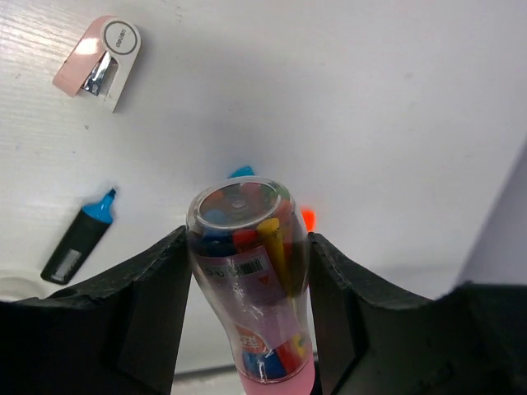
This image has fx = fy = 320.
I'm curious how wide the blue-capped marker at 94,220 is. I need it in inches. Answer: about 1.0 inches
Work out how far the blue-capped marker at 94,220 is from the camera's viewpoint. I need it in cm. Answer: about 26.6 centimeters
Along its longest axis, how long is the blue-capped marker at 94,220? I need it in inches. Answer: about 3.9 inches
